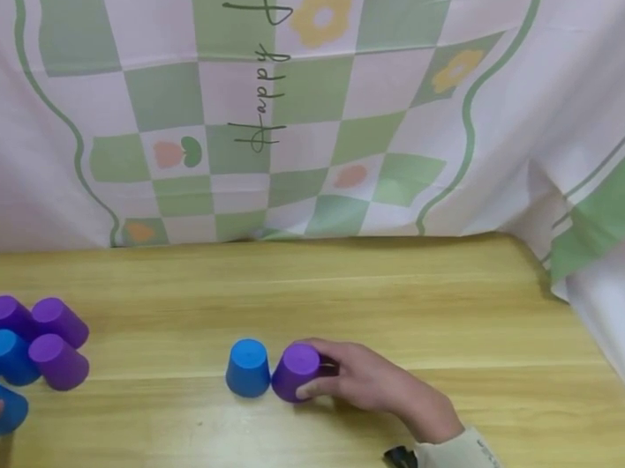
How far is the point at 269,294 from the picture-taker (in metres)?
0.659

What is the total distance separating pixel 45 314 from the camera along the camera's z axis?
1.628 ft

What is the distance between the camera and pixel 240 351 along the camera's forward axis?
0.496 meters

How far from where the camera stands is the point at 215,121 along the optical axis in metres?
0.524

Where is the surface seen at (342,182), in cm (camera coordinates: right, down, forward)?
(4.3, -8.7, 67.3)

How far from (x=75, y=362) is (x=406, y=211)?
0.527 m

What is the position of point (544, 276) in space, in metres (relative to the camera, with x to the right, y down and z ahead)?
(0.358, 0.077, 0.764)

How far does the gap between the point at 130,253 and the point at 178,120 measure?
30.7cm

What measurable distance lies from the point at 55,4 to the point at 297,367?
49.4 cm

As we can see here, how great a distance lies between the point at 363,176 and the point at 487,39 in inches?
8.91

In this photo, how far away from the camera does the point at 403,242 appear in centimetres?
77.8

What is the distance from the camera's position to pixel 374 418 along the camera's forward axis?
54.5 cm

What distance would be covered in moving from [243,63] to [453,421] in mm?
470

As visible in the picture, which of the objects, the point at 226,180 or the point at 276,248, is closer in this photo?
the point at 226,180

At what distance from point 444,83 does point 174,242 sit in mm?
474

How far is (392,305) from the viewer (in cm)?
67.4

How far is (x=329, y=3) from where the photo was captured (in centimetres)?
43.1

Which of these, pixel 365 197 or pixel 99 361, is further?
pixel 365 197

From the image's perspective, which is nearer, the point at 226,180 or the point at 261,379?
the point at 261,379

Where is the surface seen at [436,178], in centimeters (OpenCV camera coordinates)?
(16.5, -8.5, 64.3)

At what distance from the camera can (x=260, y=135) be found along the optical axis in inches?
21.57
